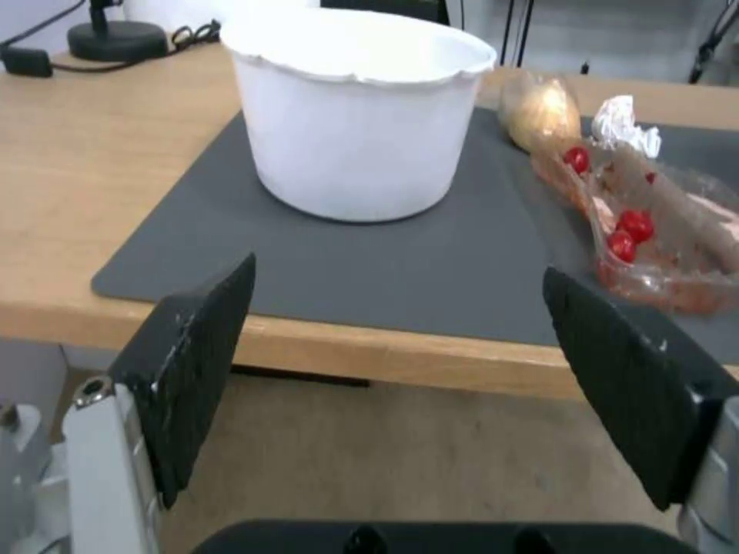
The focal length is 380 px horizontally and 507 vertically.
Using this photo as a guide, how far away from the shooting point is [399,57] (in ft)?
1.363

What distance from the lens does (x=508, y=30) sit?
2382 mm

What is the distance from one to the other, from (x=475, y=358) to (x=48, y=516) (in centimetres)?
19.4

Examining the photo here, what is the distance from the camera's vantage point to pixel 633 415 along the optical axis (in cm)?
8.7

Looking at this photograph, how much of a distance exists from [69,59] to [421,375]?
67.9 cm

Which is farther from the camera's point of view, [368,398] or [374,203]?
[368,398]

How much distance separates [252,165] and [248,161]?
0.034 ft

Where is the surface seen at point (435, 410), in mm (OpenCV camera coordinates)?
(204, 300, 1152)

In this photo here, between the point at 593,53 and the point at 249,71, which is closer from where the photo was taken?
the point at 249,71

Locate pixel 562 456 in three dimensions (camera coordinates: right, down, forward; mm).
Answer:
(556, 382, 1075)

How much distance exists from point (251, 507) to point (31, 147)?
0.777 metres

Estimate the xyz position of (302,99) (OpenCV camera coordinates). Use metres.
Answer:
(-0.044, -0.090, 0.251)

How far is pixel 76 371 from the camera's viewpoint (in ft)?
3.741

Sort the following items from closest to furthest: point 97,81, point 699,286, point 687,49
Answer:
point 699,286 < point 97,81 < point 687,49

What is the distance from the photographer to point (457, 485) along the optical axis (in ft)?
3.285

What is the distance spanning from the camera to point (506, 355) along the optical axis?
0.223 metres

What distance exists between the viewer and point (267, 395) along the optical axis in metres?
1.164

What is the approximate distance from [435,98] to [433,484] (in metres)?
0.901

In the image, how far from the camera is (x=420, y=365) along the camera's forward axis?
227 millimetres

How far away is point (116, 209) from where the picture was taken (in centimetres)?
30.4

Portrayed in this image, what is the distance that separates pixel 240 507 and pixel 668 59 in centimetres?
340.3

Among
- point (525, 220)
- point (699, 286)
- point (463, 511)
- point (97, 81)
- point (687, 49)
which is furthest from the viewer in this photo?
point (687, 49)

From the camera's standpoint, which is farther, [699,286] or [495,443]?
[495,443]
